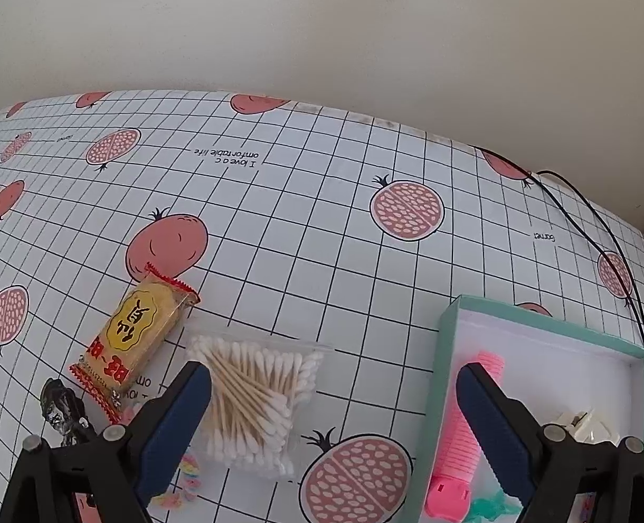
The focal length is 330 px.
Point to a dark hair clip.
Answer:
[62, 410]

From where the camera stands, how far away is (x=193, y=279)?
22.9 centimetres

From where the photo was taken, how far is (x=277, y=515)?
0.498ft

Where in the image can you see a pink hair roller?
[465, 442]

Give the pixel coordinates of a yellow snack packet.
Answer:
(138, 336)

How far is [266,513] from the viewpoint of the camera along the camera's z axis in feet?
0.499

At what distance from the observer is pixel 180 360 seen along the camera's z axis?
0.195m

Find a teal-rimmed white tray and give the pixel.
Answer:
[444, 336]

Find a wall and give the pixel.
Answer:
(333,20)
